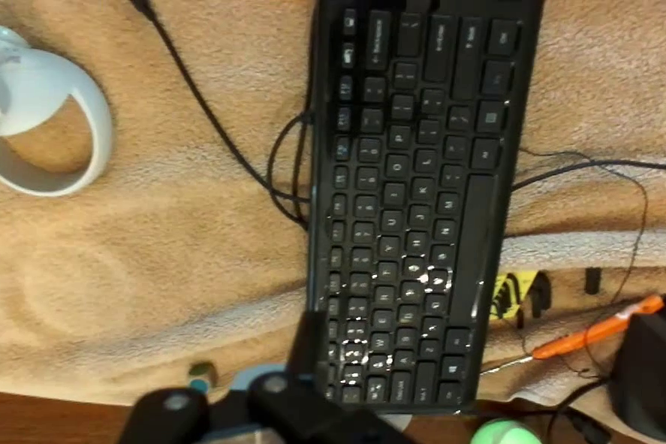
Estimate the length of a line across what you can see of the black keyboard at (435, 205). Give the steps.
Physical size: about 13.4 cm
Edge pixels: (312, 203), (507, 207)
Size in the image = sqrt((507 - 312)^2 + (207 - 203)^2) = 195 px
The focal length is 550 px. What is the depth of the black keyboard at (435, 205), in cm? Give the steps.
Distance = focal length * physical size / size in the image = 550 * 13.4 / 195 = 37.8 cm
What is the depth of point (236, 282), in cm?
43.8
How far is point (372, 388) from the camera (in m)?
0.43
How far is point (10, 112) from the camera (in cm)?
32.8
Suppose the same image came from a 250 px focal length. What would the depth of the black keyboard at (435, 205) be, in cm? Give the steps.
Distance = focal length * physical size / size in the image = 250 * 13.4 / 195 = 17.2 cm
